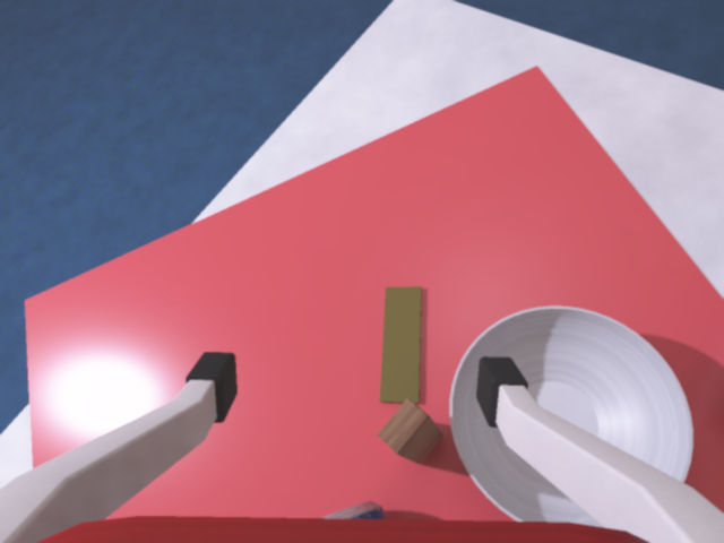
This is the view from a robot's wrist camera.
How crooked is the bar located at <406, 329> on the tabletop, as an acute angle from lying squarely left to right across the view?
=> Around 86°
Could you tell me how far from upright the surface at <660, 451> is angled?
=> Around 38°
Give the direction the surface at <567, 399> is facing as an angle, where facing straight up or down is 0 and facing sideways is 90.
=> Around 0°
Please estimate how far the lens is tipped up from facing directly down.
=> Around 27°
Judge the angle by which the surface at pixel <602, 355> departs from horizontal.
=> Around 43°
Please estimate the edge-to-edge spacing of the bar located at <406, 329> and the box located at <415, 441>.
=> Around 11 mm
